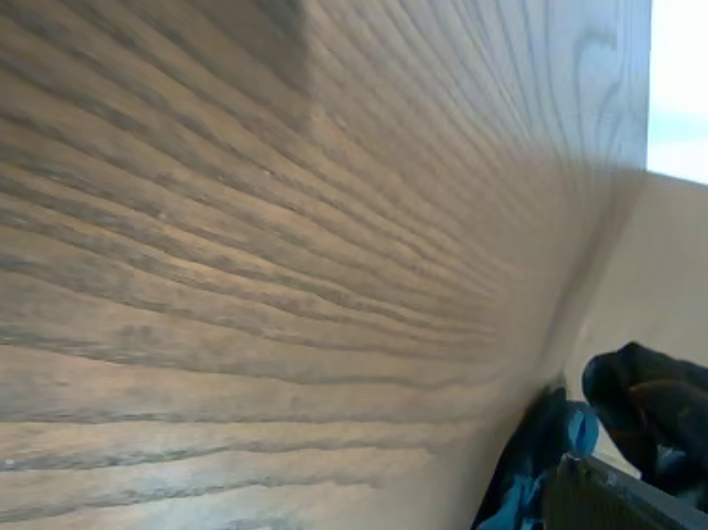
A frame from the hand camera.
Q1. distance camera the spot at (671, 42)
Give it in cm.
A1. 56.0 centimeters

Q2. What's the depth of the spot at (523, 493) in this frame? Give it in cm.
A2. 68.3 centimeters

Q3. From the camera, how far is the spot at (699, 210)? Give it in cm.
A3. 94.5 centimeters

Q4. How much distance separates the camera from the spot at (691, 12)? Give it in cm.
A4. 50.1 centimeters

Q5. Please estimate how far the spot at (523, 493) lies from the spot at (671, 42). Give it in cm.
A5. 45.6 centimeters

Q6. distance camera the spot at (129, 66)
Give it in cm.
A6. 9.2 centimeters

